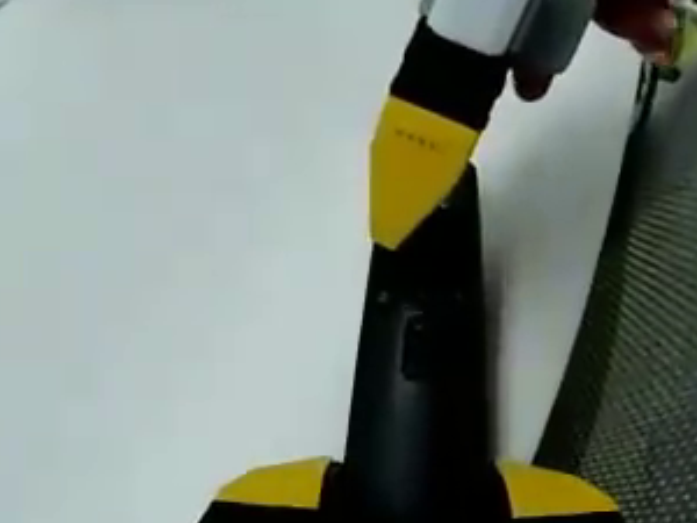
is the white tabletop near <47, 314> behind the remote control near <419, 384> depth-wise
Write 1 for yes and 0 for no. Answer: 1
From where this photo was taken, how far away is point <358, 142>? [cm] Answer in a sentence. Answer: Relative to the camera, point <358, 142> sits at a depth of 22.4 centimeters.
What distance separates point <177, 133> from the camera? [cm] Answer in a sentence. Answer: Looking through the camera, point <177, 133> is about 24.8 centimeters away.
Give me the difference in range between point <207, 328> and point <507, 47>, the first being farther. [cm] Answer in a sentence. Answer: From the viewpoint, point <207, 328> is farther than point <507, 47> by approximately 6.8 centimeters.
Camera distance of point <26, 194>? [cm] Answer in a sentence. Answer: Point <26, 194> lies at roughly 23.5 centimeters from the camera.
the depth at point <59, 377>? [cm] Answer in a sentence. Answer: Looking through the camera, point <59, 377> is about 15.8 centimeters away.
